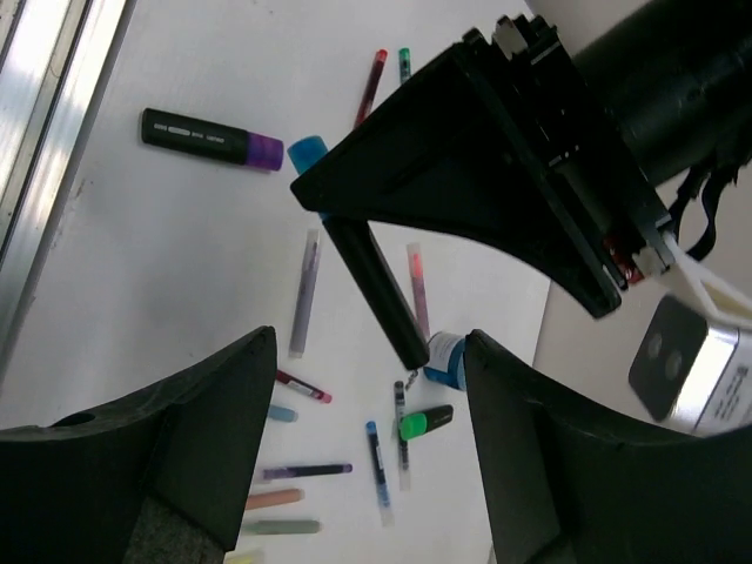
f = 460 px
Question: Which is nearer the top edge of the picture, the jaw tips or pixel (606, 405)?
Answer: The jaw tips are closer to the top edge than pixel (606, 405).

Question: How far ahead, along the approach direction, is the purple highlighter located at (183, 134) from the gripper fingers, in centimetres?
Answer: Roughly 20.1cm.

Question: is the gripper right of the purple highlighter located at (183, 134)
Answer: yes

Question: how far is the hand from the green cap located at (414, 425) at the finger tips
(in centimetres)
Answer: Around 40.8cm, I'd say.

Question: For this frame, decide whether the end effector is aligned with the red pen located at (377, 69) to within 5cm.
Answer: no

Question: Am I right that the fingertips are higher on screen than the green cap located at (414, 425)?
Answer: Yes.

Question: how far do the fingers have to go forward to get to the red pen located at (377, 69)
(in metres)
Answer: Still 0.368m.

